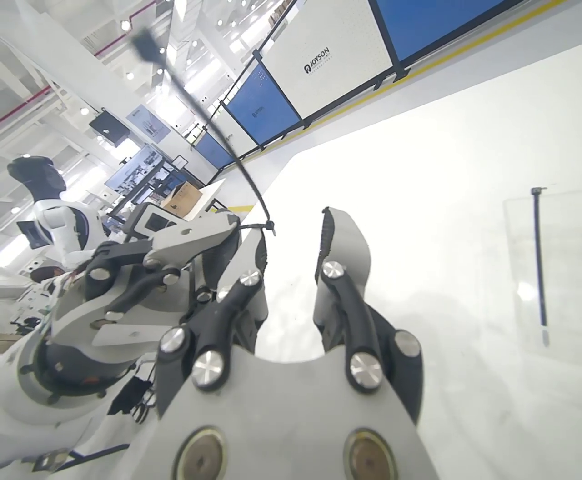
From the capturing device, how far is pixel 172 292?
142 mm

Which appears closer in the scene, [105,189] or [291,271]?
[291,271]

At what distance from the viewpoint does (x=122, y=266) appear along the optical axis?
0.12m

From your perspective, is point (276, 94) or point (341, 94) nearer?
point (341, 94)

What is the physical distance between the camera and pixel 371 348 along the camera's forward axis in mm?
62

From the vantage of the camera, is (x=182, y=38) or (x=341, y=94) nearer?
(x=341, y=94)

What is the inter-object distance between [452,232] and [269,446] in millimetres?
230

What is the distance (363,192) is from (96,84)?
201.27 inches

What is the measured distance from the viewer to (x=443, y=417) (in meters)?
0.13

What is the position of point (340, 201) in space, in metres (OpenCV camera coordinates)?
(0.077, -0.047, 0.355)

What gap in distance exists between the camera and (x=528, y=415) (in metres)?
0.11

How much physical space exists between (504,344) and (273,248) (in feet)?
1.06

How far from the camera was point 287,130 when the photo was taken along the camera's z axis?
10.367 ft

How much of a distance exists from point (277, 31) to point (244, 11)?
147.26 inches

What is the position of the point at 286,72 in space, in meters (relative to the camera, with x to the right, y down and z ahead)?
(-0.113, -1.860, 2.430)

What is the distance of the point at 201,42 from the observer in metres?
4.69

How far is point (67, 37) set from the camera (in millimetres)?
3001

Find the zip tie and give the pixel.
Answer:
(218, 132)
